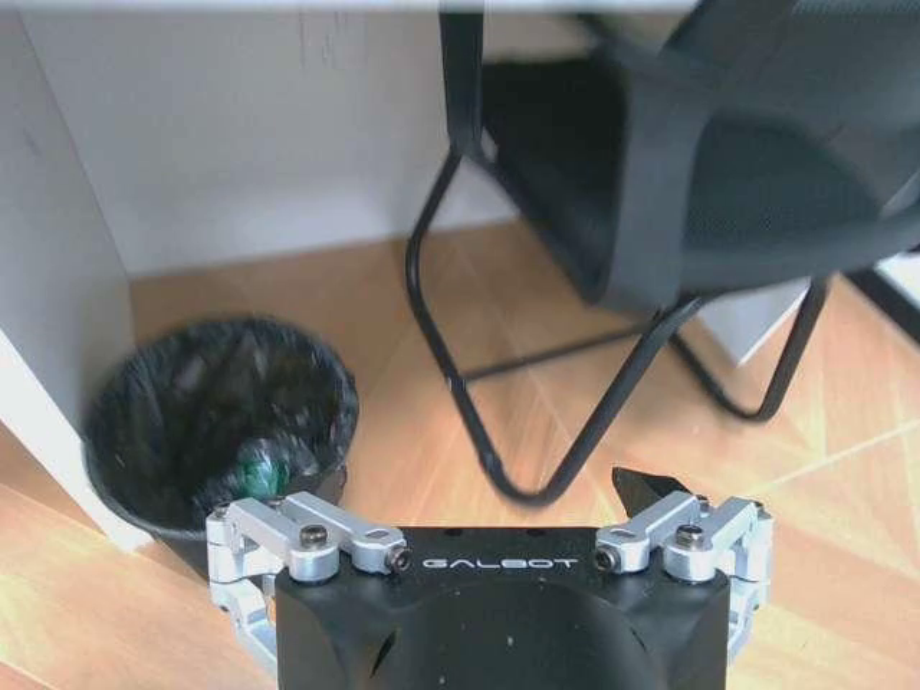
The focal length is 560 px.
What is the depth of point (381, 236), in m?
1.074
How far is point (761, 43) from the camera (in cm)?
36.3
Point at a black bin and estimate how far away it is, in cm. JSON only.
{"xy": [227, 410], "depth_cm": 65.2}
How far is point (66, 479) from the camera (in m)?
0.510
